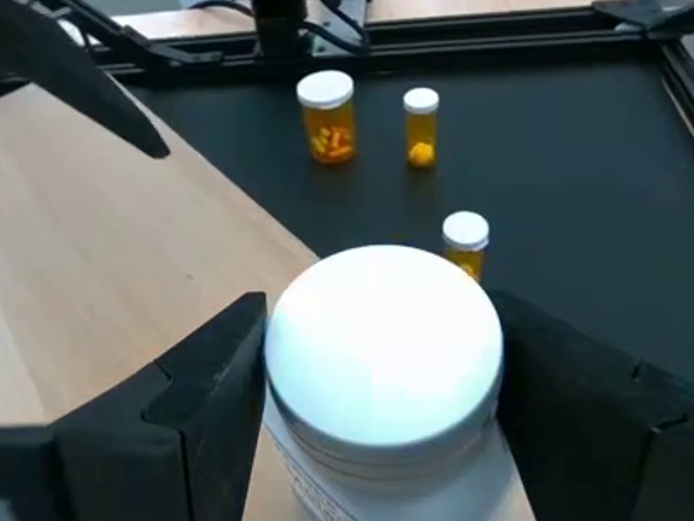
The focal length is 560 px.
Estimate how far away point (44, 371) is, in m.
0.196
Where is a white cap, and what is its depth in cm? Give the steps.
Position in the image: (325, 87)
Opposite edges: (297, 90), (353, 90)
Span in pixels = 353 - 297 = 56 px
Physical span: about 4.5 cm
Depth = focal length * physical span / span in pixels = 560 * 4.5 / 56 = 45.0 cm
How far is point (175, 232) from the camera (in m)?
0.237
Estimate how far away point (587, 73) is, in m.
0.524
